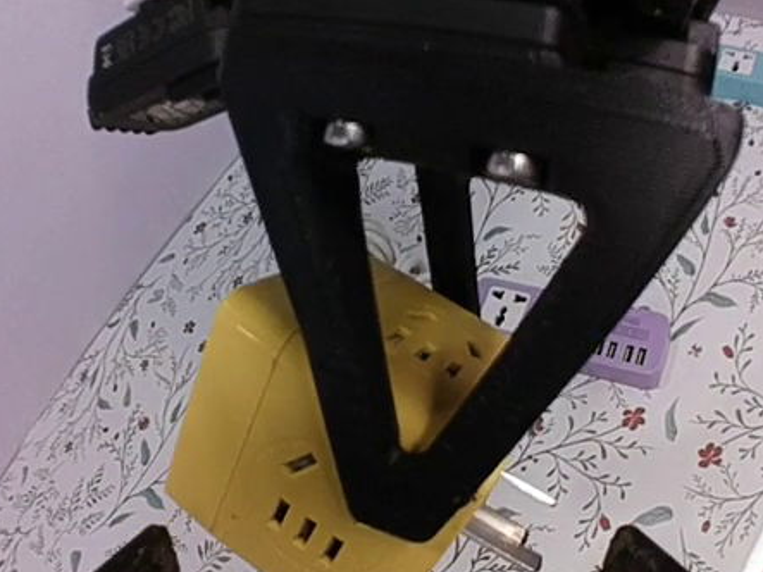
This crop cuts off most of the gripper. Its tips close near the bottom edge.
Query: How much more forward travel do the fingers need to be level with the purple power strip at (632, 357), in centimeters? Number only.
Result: 25.8
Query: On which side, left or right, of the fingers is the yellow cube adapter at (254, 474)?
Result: left
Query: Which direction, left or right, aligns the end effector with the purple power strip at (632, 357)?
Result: right
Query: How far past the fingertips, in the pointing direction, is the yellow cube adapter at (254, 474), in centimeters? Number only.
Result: 1.9
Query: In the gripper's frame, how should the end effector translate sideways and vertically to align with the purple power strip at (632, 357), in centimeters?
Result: right 16.8, down 13.3
